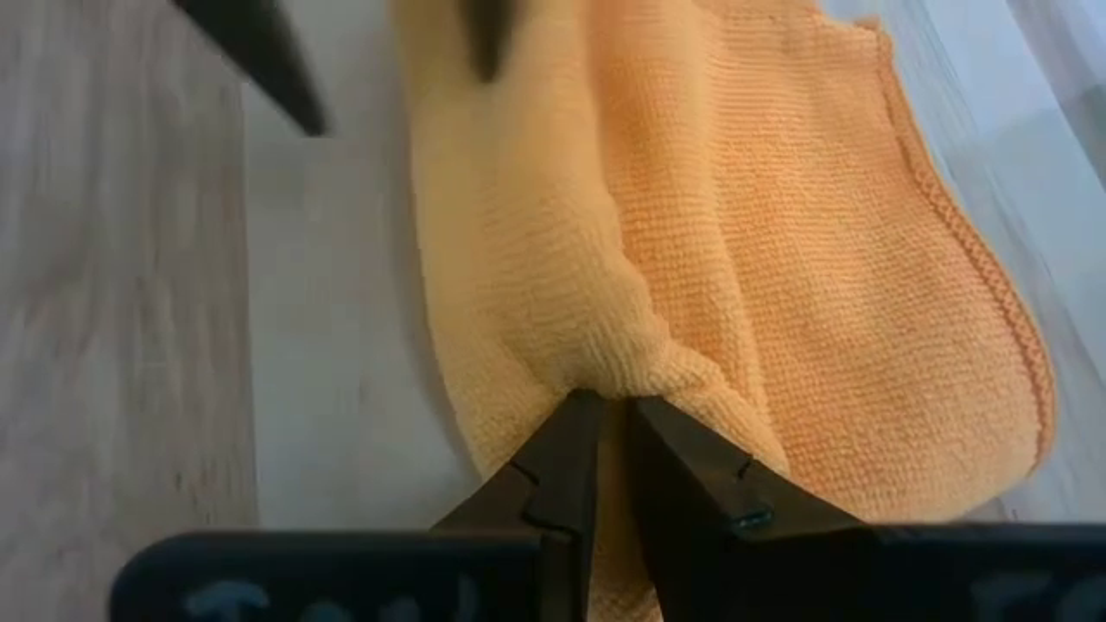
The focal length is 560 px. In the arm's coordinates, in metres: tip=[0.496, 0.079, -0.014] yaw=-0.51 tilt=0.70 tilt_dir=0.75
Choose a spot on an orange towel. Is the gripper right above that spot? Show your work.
Orange towel: at (700, 244)
Spot straight below the gripper: (609, 408)
Gap right in the image ≈ 0.019 m
Gap up in the image ≈ 0.035 m
Image right, in the arm's axes = (cos(yaw), sin(yaw)) = (cos(-0.51), sin(-0.51)) = (0.873, -0.488)
Image up, in the arm's axes = (-sin(yaw), cos(yaw)) = (0.488, 0.873)
Move = gap right × image right + gap up × image up = 0.019 × (0.873, -0.488) + 0.035 × (0.488, 0.873) = (0.034, 0.021) m
Target = tip + move = (0.496, 0.079) + (0.034, 0.021) = (0.530, 0.100) m
Length of the move = √(0.034² + 0.021²) = 0.040 m
Lined up (within 0.02 m)? 0.040 ≥ 0.02, so no
